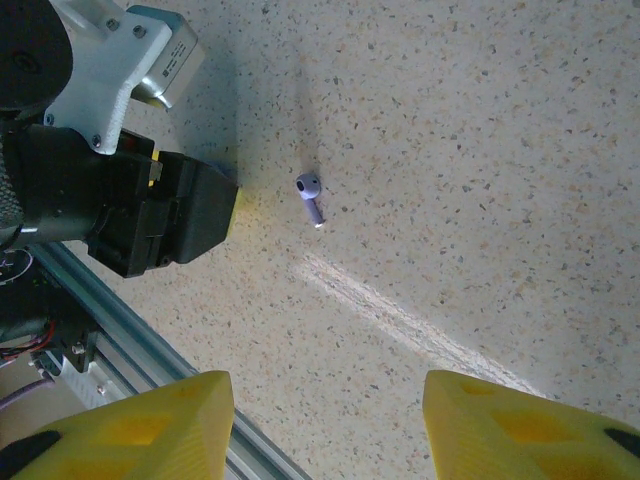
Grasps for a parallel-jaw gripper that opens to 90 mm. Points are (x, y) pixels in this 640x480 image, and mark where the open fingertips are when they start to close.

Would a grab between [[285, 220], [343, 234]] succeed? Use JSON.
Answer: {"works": false, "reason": "slips"}

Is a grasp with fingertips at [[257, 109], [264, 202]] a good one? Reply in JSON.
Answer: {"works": false, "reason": "misses"}

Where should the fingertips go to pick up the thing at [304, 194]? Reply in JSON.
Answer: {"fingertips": [[295, 191], [331, 191]]}

